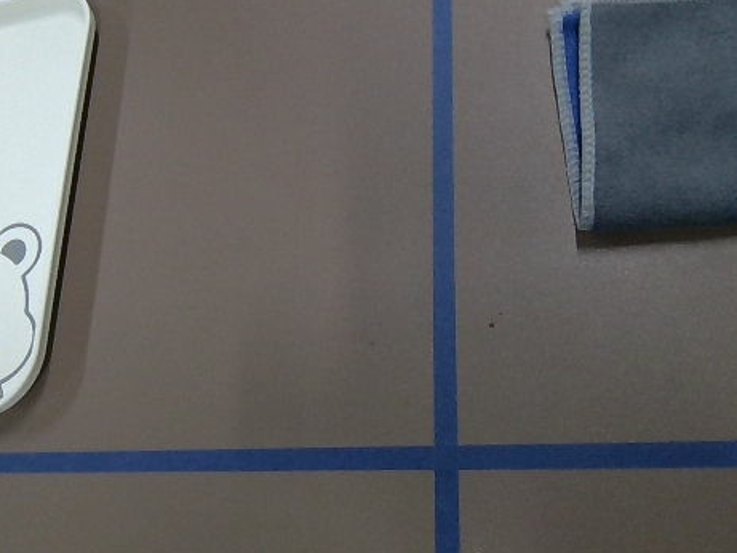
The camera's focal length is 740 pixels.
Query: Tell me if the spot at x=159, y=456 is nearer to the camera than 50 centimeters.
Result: yes
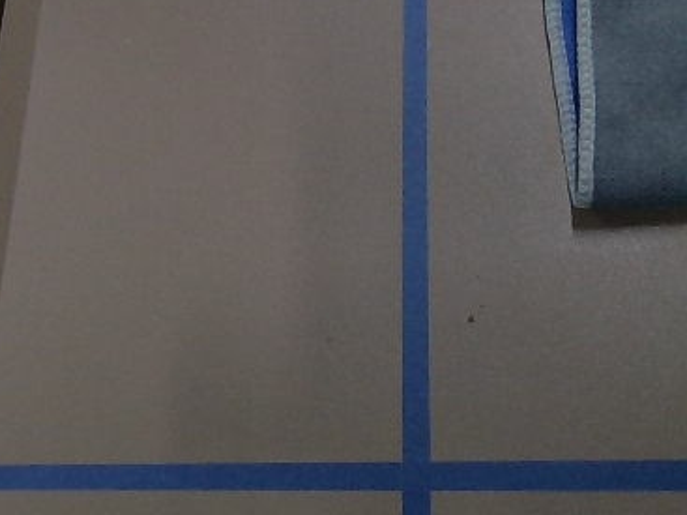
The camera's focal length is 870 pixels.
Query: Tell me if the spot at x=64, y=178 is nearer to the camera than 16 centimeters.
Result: no
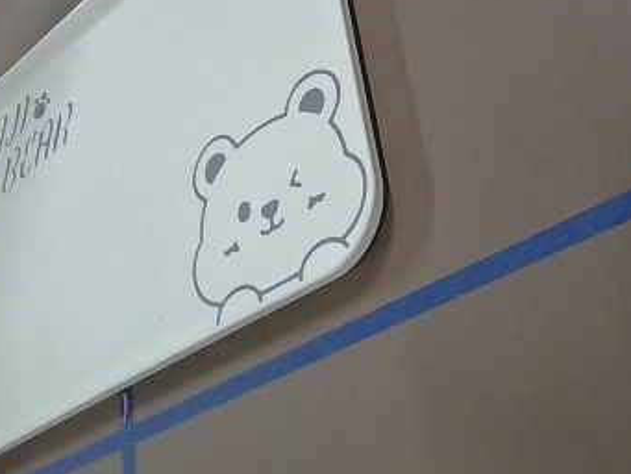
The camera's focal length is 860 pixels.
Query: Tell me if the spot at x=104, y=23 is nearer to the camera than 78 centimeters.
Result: yes
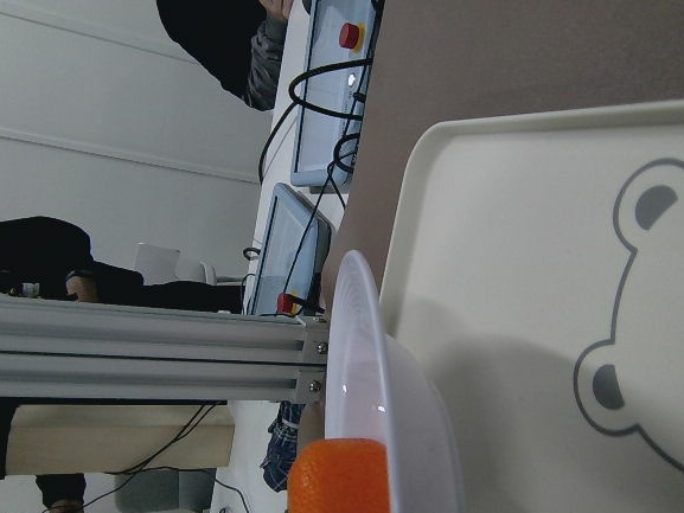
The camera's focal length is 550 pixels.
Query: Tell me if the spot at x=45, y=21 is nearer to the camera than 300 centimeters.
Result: yes
